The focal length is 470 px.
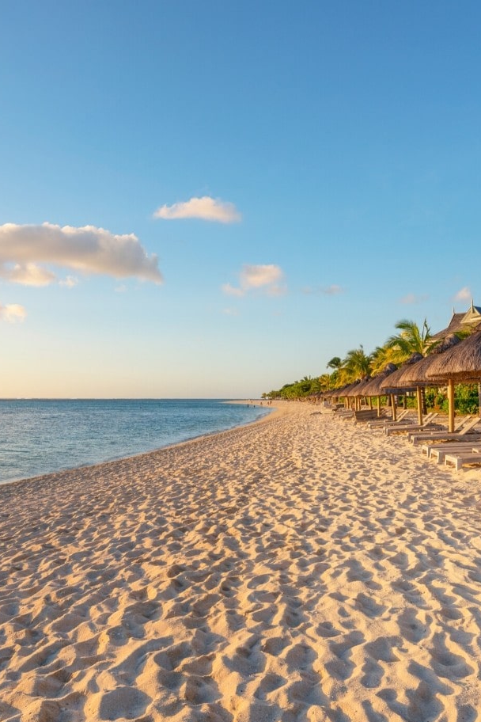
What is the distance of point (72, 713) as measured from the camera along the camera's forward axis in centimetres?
231

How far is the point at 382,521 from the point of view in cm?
538

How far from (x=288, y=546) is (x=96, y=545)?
90.0 inches

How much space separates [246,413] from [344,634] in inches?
2634

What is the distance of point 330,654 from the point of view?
2731 millimetres

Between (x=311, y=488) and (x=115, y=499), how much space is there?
136 inches

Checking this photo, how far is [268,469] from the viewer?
32.7 ft

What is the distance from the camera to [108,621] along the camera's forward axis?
3320 mm

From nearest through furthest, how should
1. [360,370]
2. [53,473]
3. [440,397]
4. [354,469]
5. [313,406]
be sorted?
[354,469] < [53,473] < [440,397] < [360,370] < [313,406]

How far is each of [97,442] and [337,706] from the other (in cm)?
2465

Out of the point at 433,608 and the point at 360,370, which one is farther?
the point at 360,370

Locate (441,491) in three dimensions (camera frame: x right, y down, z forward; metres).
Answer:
(2.96, 1.93, 6.76)

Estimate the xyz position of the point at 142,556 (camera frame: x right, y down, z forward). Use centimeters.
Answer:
(-102, 204, 477)

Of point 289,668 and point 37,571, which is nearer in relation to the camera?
point 289,668

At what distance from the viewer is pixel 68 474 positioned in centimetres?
1274

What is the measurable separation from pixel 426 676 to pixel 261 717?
96 centimetres

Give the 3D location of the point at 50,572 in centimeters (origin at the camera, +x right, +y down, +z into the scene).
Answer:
(-188, 210, 453)

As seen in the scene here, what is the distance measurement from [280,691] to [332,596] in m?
1.23

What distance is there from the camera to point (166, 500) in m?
7.56

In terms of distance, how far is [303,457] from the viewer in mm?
11439

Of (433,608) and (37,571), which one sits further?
(37,571)

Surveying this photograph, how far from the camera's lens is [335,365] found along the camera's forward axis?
47.4 meters

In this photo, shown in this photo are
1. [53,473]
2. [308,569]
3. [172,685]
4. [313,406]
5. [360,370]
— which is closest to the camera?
[172,685]
